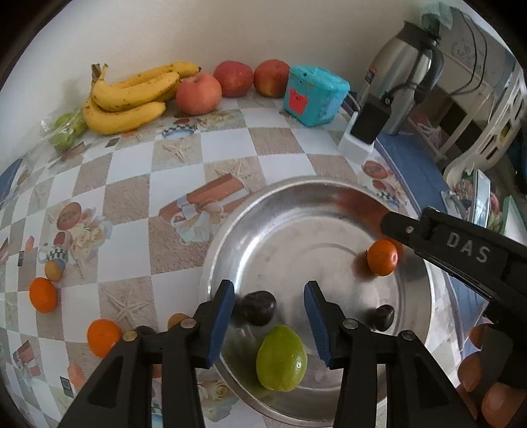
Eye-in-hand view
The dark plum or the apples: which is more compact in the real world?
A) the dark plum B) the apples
A)
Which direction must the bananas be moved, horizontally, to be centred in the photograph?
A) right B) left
A)
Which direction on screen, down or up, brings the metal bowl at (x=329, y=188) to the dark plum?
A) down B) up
A)
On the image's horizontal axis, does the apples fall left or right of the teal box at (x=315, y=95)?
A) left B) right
A)
